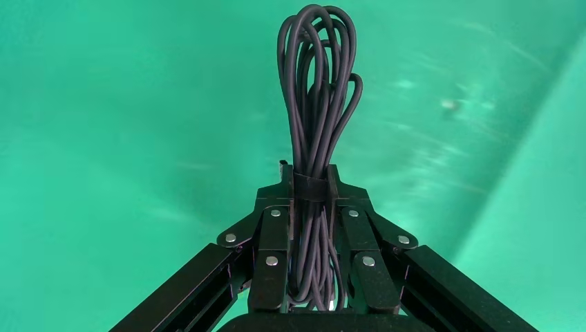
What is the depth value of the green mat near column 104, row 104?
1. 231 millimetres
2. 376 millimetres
1
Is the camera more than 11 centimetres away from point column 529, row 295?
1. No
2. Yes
2
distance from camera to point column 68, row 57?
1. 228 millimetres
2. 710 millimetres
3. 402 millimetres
1
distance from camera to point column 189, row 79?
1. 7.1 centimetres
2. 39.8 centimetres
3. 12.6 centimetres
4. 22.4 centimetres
4
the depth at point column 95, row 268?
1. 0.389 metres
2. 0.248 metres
2
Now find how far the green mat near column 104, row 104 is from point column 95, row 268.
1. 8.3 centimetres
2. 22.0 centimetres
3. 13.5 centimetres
3
